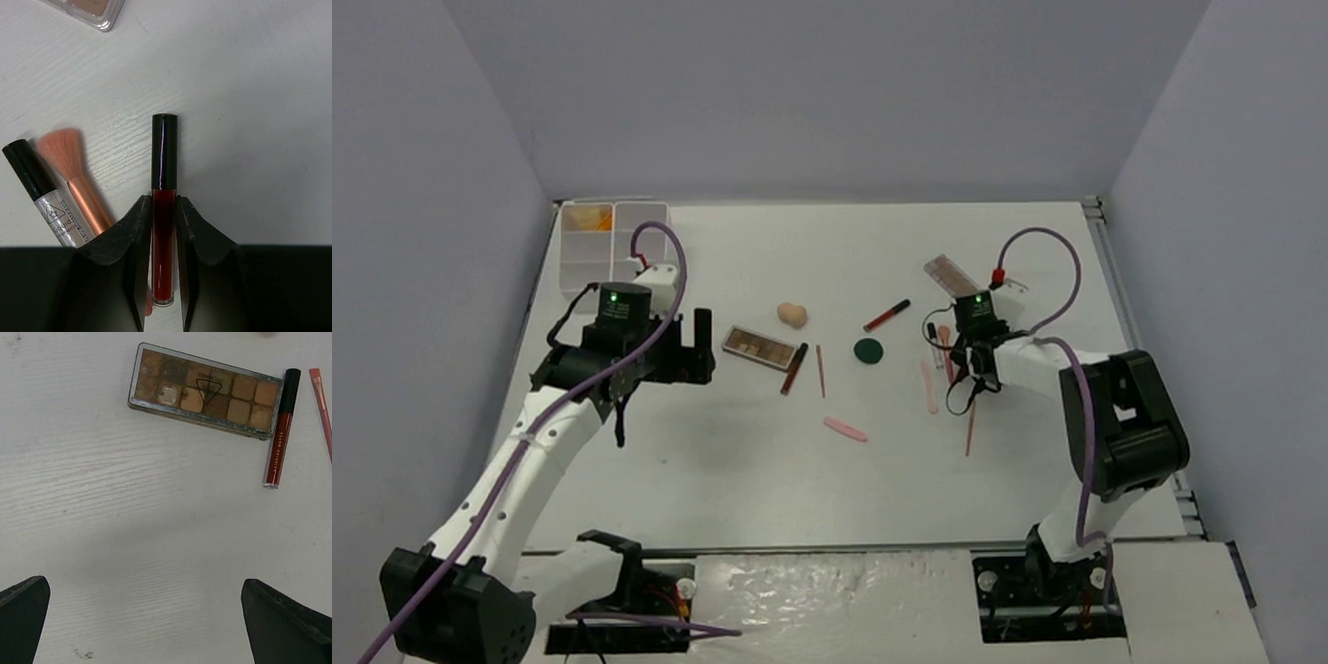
Operator: Quick one: lateral offset from the jaws to the brown eyeshadow palette at pixel <202, 389>? I need it in cm. Count left as positive.
Robot: -4.1
Operator: In the left-right direction, how far is the pink pencil at pixel <325, 423> from the fingers? I need it in cm. Use signs: + is left.
Robot: -15.6
Operator: how far till the fingertips are even with the brown eyeshadow palette at pixel <202, 389>
I need it in cm.
Robot: 20.6
Operator: Would a 30 cm advance of the TCP along its approach vector fall short of the pink pencil at pixel <325, 423>? Answer yes or no.
Robot: No
